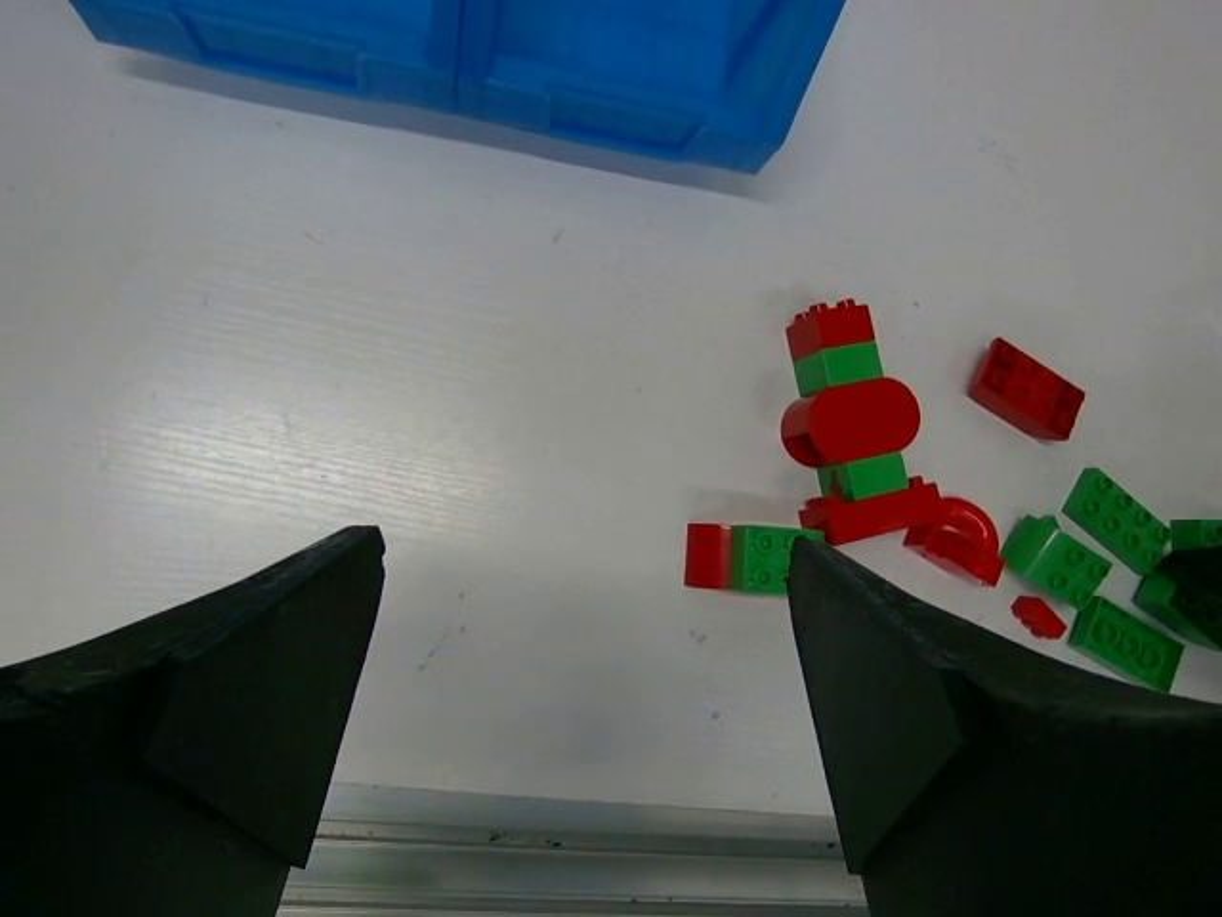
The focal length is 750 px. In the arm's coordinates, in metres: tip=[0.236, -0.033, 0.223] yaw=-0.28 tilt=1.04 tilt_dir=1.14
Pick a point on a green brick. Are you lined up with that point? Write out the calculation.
Green brick: at (1100, 505)
Spot straight below the gripper: (490, 560)
Offset right in the image ≈ 0.341 m
Offset up in the image ≈ 0.033 m
Image right, in the arm's axes = (cos(yaw), sin(yaw)) = (cos(-0.28), sin(-0.28)) = (0.961, -0.276)
Image up, in the arm's axes = (-sin(yaw), cos(yaw)) = (0.276, 0.961)
Move = offset right × image right + offset up × image up = 0.341 × (0.961, -0.276) + 0.033 × (0.276, 0.961) = (0.337, -0.062) m
Target = tip + move = (0.236, -0.033) + (0.337, -0.062) = (0.573, -0.095) m
Distance to move = √(0.337² + (-0.062)²) = 0.343 m
Lined up (within 0.02 m)? 0.343 ≥ 0.02, so no
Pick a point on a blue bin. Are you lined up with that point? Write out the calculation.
Blue bin: at (697, 81)
Spot straight below the gripper: (490, 560)
Offset right in the image ≈ 0.102 m
Offset up in the image ≈ 0.255 m
Image right, in the arm's axes = (cos(yaw), sin(yaw)) = (cos(-0.28), sin(-0.28)) = (0.961, -0.276)
Image up, in the arm's axes = (-sin(yaw), cos(yaw)) = (0.276, 0.961)
Move = offset right × image right + offset up × image up = 0.102 × (0.961, -0.276) + 0.255 × (0.276, 0.961) = (0.168, 0.217) m
Target = tip + move = (0.236, -0.033) + (0.168, 0.217) = (0.404, 0.184) m
Distance to move = √(0.168² + 0.217²) = 0.274 m
Lined up (within 0.02 m)? 0.274 ≥ 0.02, so no
